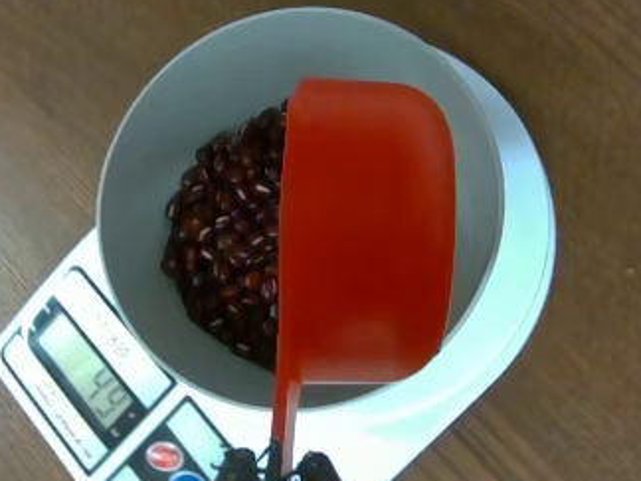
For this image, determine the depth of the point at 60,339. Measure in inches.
approx. 10.3 inches
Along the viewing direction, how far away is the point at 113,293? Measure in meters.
approx. 0.189 meters
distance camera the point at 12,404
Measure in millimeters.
approx. 280 millimeters
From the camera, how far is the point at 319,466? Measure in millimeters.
approx. 83 millimeters
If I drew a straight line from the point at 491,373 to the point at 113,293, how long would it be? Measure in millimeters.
approx. 134 millimeters
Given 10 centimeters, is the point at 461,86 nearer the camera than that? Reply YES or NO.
NO
